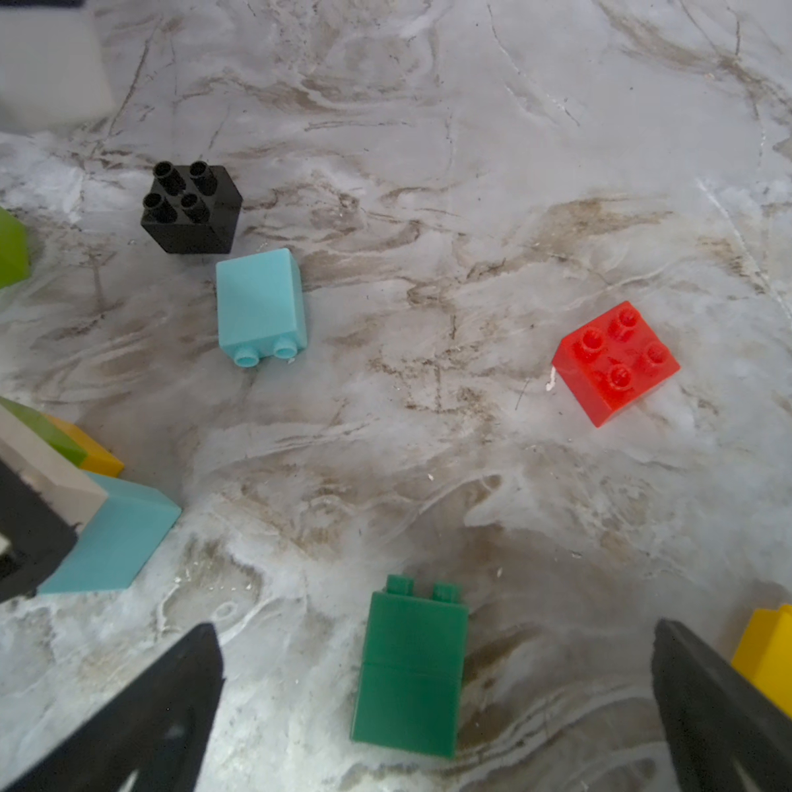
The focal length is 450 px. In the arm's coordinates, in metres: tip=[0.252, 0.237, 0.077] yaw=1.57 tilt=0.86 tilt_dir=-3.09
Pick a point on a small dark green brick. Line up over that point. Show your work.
Small dark green brick: at (411, 672)
Spot straight below the gripper: (450, 630)
Offset right in the image ≈ -0.012 m
Offset up in the image ≈ -0.011 m
Image right, in the arm's axes = (cos(yaw), sin(yaw)) = (cos(1.57), sin(1.57)) = (0.001, 1.000)
Image up, in the arm's axes = (-sin(yaw), cos(yaw)) = (-1.000, 0.001)
Move = offset right * image right + offset up * image up = -0.012 * (0.001, 1.000) + (-0.011) * (-1.000, 0.001) = (0.011, -0.012) m
New position = tip + move = (0.252, 0.237) + (0.011, -0.012) = (0.263, 0.225) m
Length of the move = sqrt(0.011^2 + (-0.012)^2) = 0.016 m
Lined up before moving (within 0.02 m)? 0.016 < 0.02, so yes
